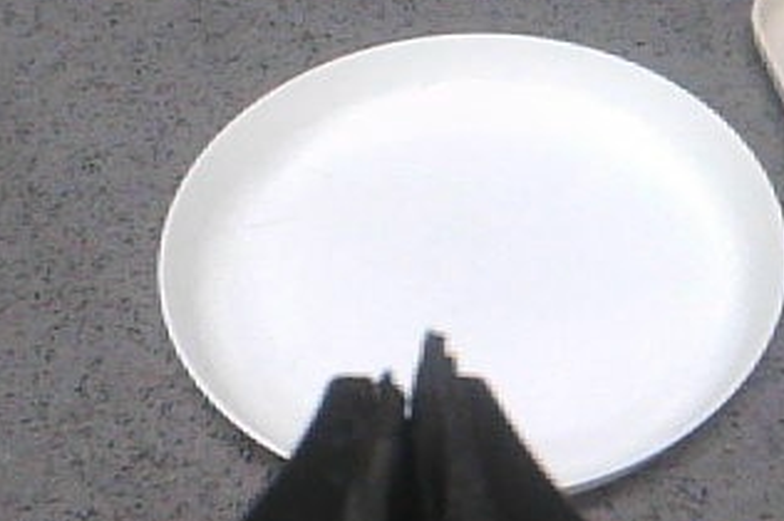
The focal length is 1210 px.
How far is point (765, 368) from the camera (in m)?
0.344
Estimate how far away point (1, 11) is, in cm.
49.5
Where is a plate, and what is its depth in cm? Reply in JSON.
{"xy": [519, 197], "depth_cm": 39.9}
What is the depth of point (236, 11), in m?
0.485
